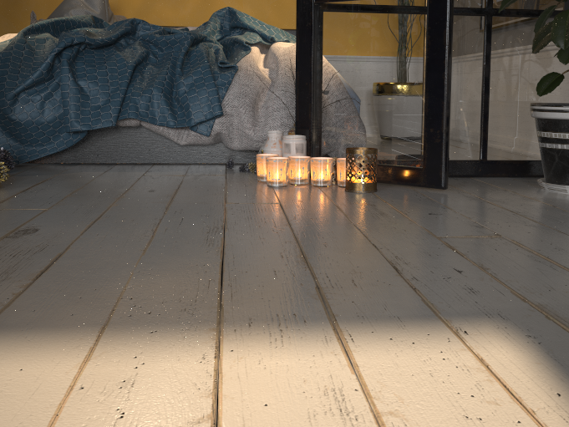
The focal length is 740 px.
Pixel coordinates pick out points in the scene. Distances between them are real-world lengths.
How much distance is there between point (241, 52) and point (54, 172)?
38.0 inches

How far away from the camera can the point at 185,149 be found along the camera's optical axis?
3.25 m

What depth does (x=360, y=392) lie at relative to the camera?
806mm

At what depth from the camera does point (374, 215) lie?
1954mm

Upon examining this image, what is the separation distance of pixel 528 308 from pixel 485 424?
426 millimetres

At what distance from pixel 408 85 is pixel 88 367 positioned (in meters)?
1.80

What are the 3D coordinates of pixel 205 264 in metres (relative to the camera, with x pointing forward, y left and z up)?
(1.39, 0.14, -0.09)

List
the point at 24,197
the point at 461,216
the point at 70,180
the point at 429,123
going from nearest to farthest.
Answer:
the point at 461,216 < the point at 24,197 < the point at 429,123 < the point at 70,180

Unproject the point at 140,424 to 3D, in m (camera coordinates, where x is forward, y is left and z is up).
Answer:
(0.73, 0.14, -0.20)

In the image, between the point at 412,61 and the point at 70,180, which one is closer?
the point at 412,61

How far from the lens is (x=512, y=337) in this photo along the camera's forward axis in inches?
38.6

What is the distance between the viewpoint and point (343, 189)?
8.11 ft

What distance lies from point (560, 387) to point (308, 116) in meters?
2.01

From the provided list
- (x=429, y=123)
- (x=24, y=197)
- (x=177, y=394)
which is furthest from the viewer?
(x=429, y=123)

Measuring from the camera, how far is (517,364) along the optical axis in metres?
0.88

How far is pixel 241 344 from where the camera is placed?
96cm

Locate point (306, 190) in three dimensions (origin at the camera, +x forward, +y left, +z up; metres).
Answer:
(2.43, -0.07, 0.07)

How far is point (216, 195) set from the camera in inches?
90.5

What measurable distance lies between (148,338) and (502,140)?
2.17 meters

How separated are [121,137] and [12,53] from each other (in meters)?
0.56

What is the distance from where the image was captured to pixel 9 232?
1.69 m

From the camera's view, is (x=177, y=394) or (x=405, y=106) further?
(x=405, y=106)

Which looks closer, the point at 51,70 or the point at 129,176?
the point at 129,176
